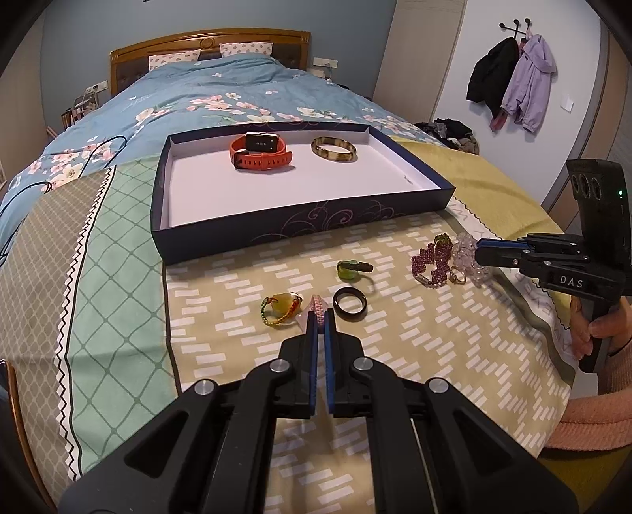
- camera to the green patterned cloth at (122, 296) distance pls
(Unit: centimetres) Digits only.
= 12.2
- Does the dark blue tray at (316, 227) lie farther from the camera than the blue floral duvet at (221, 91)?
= Nope.
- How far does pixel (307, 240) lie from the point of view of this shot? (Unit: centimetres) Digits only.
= 18.9
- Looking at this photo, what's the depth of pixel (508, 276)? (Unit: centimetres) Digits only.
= 20.3
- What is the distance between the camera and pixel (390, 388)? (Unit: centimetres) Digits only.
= 6.6
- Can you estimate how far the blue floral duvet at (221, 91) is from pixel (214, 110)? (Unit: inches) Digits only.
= 13.8
